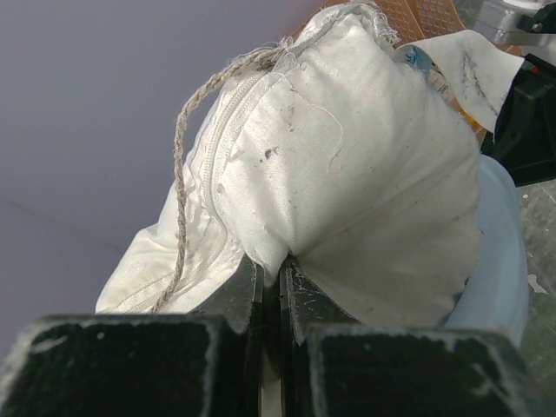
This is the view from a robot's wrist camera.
depth from camera for the pillow at column 347, row 155
Give it in centimetres. Return JSON.

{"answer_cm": 12.4}

From where the camera is, is the spot at pixel column 140, row 295 the more distant one compared to the spot at pixel column 73, row 110? Return JSON.

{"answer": false}

Quick check: how far is the spot at pixel column 419, row 381 from the pillow at column 347, row 155? Give it in centimetres. Return JSON.

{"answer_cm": 10.0}

So how far away from us is the spot at pixel column 419, row 381 in this picture? Give it in centimetres. Return JSON.

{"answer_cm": 3.2}

